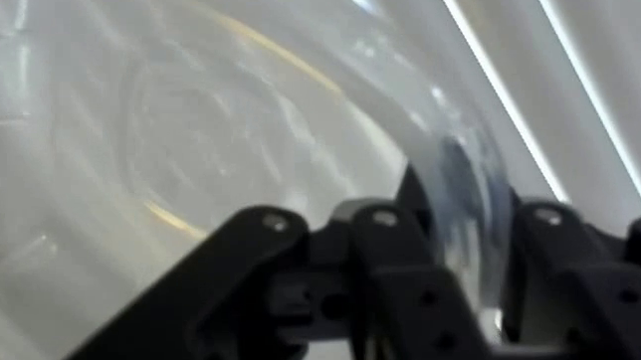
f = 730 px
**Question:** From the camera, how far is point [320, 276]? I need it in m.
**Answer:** It's about 0.122 meters away.

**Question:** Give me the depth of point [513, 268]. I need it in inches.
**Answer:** It's about 5.8 inches away.

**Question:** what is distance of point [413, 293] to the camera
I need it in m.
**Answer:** The camera is 0.100 meters from point [413, 293].

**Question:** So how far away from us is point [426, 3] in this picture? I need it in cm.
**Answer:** The camera is 64.7 centimeters from point [426, 3].

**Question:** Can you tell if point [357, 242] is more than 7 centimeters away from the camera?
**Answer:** yep

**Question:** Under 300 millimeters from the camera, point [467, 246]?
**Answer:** yep

